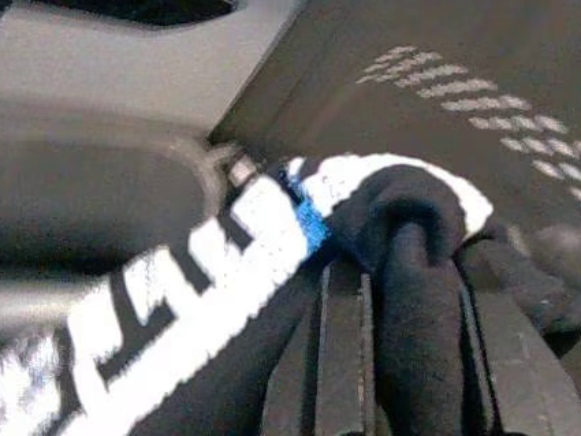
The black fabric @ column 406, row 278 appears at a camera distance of 3 inches.
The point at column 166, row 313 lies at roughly 5 inches from the camera.
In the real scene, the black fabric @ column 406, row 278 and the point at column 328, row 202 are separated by 1 inch, point to point.
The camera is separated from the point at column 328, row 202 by 4 inches.
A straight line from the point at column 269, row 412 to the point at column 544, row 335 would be 2 inches long.
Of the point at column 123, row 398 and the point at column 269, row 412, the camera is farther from the point at column 123, row 398.
